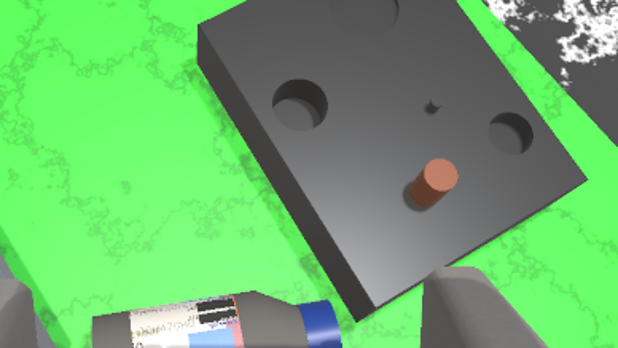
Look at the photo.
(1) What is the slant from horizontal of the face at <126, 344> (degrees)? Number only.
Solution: 20
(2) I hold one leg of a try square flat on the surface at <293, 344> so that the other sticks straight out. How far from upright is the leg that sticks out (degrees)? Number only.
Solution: 29
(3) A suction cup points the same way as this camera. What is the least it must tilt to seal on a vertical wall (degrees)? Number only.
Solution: 71
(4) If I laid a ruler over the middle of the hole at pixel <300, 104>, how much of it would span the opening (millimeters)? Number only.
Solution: 24
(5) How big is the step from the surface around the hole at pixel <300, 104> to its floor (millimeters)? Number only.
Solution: 22
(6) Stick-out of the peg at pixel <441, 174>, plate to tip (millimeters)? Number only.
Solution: 23
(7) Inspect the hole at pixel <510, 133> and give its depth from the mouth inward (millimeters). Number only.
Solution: 12
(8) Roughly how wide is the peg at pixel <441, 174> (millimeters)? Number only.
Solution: 13
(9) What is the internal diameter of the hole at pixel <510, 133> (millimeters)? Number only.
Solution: 19
